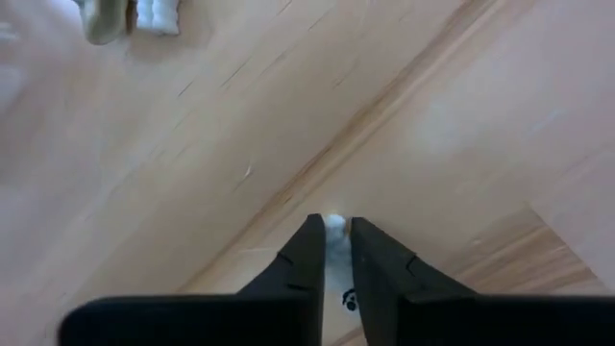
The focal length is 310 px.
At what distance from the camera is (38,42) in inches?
4.97

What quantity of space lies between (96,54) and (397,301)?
0.139 metres

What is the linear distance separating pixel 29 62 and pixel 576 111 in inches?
7.99

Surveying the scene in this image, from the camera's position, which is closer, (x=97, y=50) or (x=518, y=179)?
(x=518, y=179)

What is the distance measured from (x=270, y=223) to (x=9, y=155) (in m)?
0.123

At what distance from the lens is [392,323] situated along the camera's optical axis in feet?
0.219

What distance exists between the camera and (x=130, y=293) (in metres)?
0.134

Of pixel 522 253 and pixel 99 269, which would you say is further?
pixel 99 269

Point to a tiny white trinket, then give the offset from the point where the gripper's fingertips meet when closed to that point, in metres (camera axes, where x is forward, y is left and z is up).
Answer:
(334,228), offset (0.003, 0.001, 0.000)

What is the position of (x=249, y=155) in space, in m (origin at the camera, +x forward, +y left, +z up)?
(0.115, 0.023, 0.008)

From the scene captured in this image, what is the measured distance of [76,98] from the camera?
0.126 m

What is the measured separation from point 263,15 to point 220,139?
0.047 metres

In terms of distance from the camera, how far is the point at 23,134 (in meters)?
0.134

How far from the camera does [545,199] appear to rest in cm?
9.9

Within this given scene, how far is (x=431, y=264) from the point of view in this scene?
0.108 metres

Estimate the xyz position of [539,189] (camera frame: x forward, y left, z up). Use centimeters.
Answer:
(9.8, -7.3, -0.4)

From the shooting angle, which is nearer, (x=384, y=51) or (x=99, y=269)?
(x=384, y=51)

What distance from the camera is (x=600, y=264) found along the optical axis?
0.098 meters
